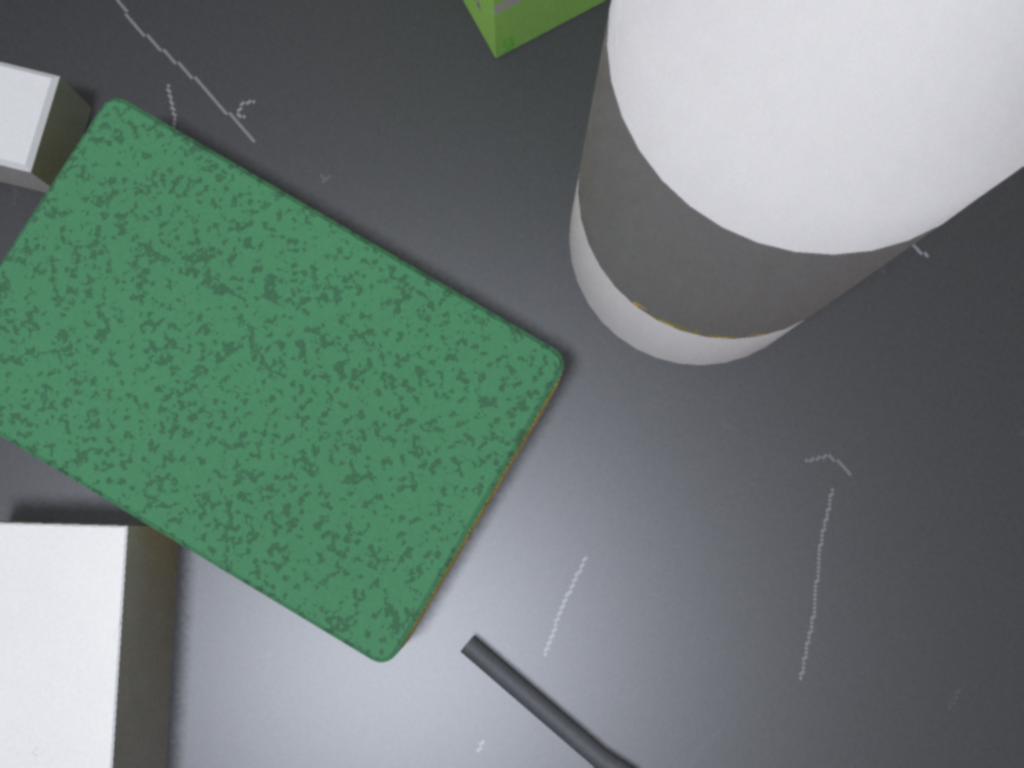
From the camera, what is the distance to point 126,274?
248mm

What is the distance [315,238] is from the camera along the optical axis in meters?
0.25

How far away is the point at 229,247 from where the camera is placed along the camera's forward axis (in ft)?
0.82

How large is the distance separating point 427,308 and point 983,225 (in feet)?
0.44

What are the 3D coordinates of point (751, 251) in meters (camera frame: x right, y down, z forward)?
(0.034, -0.019, 0.169)

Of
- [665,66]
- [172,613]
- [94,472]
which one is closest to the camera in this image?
[665,66]

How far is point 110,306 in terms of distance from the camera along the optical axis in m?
0.25

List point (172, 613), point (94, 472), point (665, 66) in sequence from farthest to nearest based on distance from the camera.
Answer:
1. point (172, 613)
2. point (94, 472)
3. point (665, 66)

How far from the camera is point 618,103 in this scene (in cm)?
16.6

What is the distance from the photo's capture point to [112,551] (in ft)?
0.77

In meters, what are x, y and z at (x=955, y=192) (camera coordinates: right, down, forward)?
(0.052, -0.022, 0.140)

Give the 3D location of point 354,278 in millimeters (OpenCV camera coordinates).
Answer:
(-33, -22, 248)

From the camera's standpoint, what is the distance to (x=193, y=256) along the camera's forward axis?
249mm

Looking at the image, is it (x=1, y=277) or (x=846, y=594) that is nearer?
(x=1, y=277)

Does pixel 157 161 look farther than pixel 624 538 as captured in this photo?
No

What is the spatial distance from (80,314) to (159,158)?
36 millimetres

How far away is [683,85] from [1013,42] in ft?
0.12

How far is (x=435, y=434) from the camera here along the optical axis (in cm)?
24.4

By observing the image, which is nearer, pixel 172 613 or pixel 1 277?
pixel 1 277

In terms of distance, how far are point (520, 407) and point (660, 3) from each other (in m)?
0.12

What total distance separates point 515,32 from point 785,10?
16.4 centimetres

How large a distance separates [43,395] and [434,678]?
0.341 ft

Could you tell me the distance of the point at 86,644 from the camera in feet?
0.77
